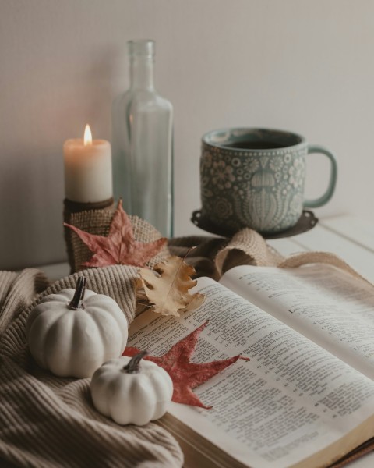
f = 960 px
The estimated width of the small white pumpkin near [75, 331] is 7.2 cm.
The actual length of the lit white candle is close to 6.8 cm.
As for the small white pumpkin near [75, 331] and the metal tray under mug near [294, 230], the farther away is the metal tray under mug.
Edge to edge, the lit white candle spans 4.1 cm.
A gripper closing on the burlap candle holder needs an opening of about 8.6 cm.
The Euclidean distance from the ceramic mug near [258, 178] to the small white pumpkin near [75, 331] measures 26.8 cm.
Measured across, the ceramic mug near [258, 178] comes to 12.5 cm.
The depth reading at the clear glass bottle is 91.1 cm.
